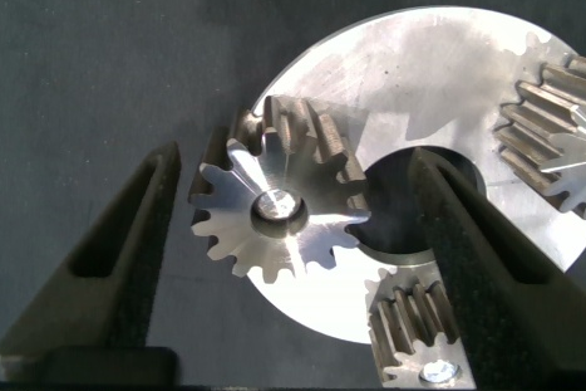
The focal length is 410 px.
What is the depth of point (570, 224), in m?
0.151
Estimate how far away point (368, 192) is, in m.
0.150
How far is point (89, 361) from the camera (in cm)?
6.2
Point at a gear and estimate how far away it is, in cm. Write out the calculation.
Position in the image: (281, 204)
Edges: (213, 237), (348, 152)
Size in pixels = √((348 − 213)² + (237 − 152)²) = 160 px
True size ≈ 4.5 cm
Depth = focal length × true size / size in pixels = 410 × 4.5 / 160 = 11.5 cm
